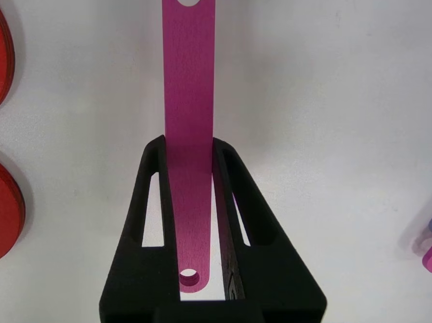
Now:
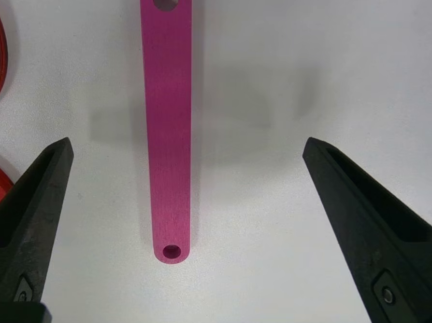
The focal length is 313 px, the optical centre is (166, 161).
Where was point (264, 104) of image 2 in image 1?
[244, 109]
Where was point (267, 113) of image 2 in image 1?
[246, 118]
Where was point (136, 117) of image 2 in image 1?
[129, 120]
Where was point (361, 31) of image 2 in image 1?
[326, 47]
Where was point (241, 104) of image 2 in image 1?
[224, 110]
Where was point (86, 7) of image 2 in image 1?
[87, 22]
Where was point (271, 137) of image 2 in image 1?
[250, 139]
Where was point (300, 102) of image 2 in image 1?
[275, 108]
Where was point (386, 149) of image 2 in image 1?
[352, 151]
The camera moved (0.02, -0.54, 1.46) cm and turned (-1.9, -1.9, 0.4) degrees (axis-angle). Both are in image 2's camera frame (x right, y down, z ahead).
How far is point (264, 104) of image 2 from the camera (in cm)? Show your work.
Same point in image 1: (244, 109)
Lens distortion: small
Corrected for the turn = (244, 109) rotated by (1.9, 1.9, -0.4) degrees = (255, 97)
Disparity in x = 255 − 264 = -9 px, too small to triangulate
Estimated depth ≈ 13.0 cm
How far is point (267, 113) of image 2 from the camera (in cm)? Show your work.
Same point in image 1: (246, 118)
Lens distortion: small
Corrected for the turn = (246, 118) rotated by (1.9, 1.9, -0.4) degrees = (257, 106)
Disparity in x = 257 − 267 = -10 px
Pixels from centre = 257 − 166 = 91 px
Depth = (focal length × move right − pixels from centre × move ahead) / disparity = (313 × 0.02 − 91 × 1.46) / (-10) = (6.26 − 132.86) / (-10) = -126.6 / (-10) = 12.7 cm
